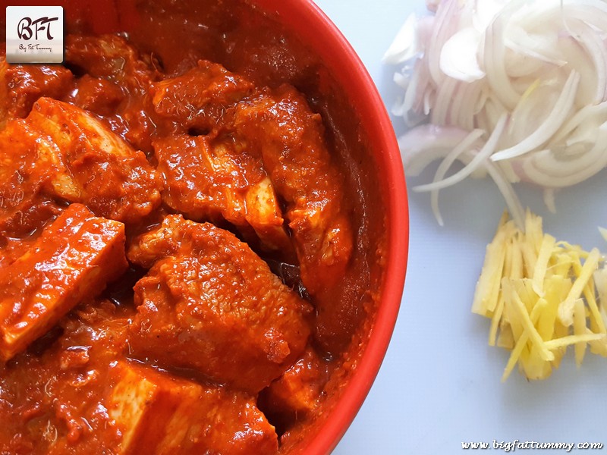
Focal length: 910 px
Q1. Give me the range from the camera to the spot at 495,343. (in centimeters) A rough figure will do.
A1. 33

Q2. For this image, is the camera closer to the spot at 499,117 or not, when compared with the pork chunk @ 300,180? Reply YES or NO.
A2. NO

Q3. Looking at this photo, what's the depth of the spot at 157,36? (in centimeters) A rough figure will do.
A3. 30

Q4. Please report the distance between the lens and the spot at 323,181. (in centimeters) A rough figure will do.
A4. 27

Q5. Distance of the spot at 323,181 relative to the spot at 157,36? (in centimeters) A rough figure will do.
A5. 8

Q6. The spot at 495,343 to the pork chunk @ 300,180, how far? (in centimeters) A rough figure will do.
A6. 11

